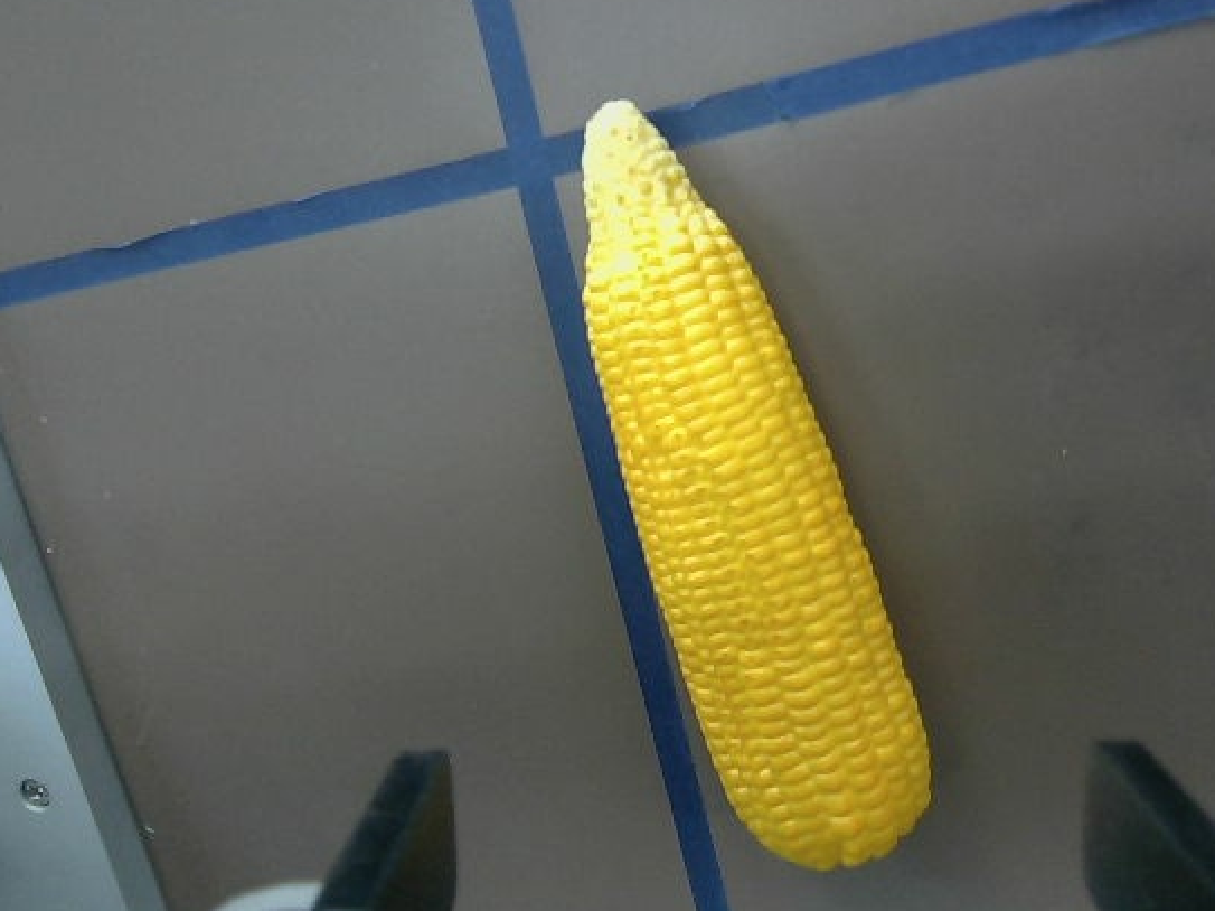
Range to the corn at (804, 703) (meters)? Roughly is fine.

about 0.23 meters

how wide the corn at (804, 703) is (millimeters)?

about 46 millimeters

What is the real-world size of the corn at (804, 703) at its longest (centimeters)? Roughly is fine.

about 18 centimeters

